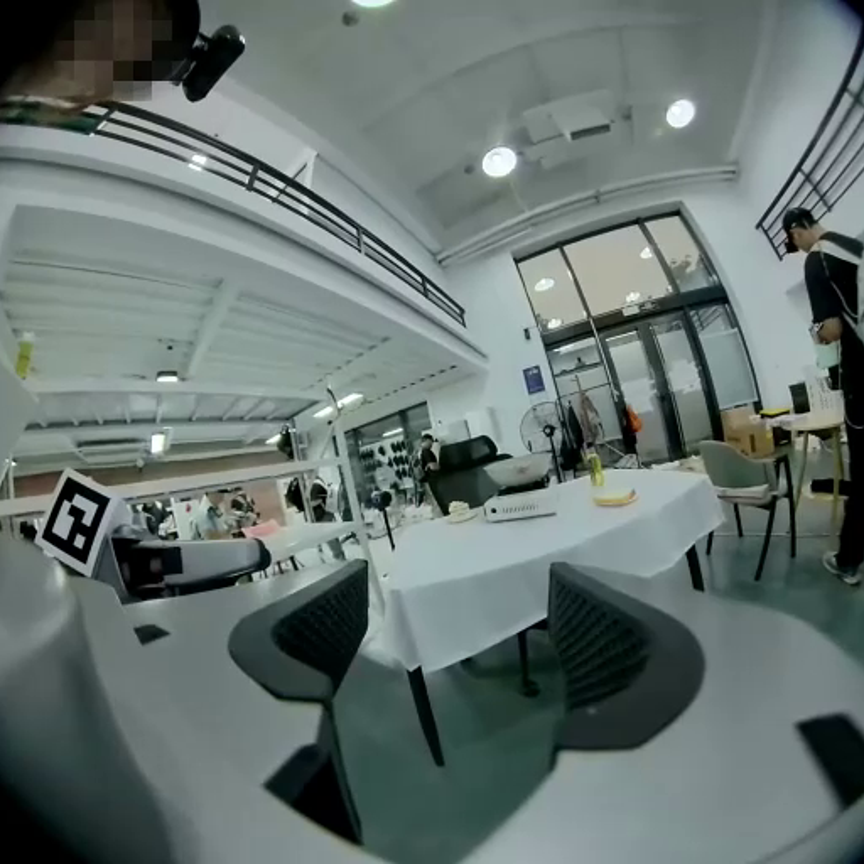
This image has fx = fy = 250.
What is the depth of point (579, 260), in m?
3.979
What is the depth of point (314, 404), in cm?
165.7
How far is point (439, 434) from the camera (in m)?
4.423
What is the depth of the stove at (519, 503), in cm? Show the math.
Actual size ≈ 27.5 cm
Endpoints: (484, 512), (556, 494)
Apparent size = √((556 - 484)² + (512 - 494)²) = 74 px
Depth = focal length × actual size / apparent size = 250 × 27.5 / 74 = 92.9 cm
